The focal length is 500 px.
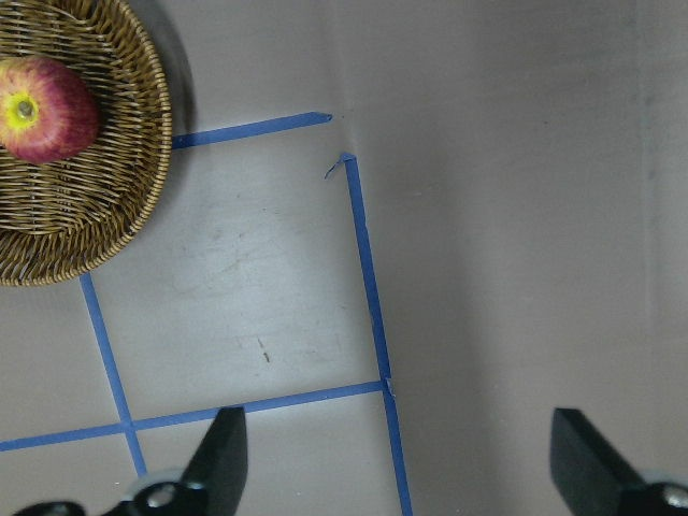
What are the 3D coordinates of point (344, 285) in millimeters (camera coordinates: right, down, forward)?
(-7, 24, 426)

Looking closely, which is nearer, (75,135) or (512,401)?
(75,135)

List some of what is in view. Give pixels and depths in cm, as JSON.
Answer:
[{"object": "brown paper-covered bench", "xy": [484, 215], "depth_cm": 41.3}, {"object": "round tan wicker basket", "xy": [118, 204], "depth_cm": 39.8}]

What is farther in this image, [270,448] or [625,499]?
[270,448]

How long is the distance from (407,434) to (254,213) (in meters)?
0.24

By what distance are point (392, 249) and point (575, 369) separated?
0.20m

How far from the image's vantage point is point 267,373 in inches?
17.48

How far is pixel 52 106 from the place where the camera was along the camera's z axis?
331 mm

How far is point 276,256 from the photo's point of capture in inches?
16.49

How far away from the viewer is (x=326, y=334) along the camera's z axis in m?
0.44

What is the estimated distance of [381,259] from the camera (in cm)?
42.1

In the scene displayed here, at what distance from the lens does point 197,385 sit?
17.55 inches

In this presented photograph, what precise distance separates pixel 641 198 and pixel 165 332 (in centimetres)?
41.6

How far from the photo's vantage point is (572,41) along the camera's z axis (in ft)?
1.25

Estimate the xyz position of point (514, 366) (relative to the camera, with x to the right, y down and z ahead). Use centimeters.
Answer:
(14.3, 9.7, 44.5)

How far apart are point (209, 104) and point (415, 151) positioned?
165 mm

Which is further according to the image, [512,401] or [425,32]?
[512,401]

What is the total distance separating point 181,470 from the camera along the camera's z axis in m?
0.45
